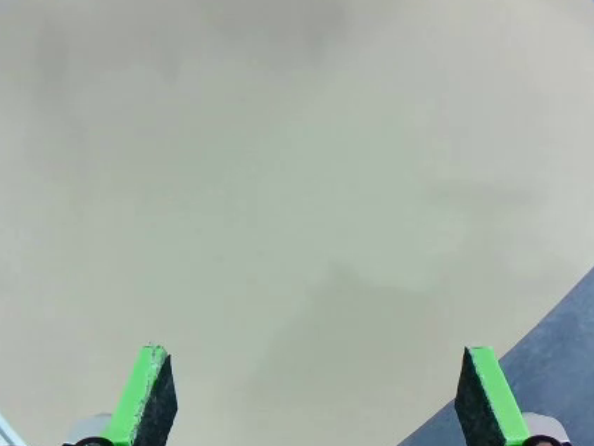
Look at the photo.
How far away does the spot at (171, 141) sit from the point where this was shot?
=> 0.326 m
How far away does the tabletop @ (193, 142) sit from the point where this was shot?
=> 0.329 m
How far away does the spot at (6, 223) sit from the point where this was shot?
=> 0.306 m
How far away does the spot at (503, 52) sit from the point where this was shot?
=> 0.369 m
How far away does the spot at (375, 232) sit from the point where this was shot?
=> 0.354 m
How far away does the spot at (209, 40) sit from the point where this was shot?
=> 0.328 m
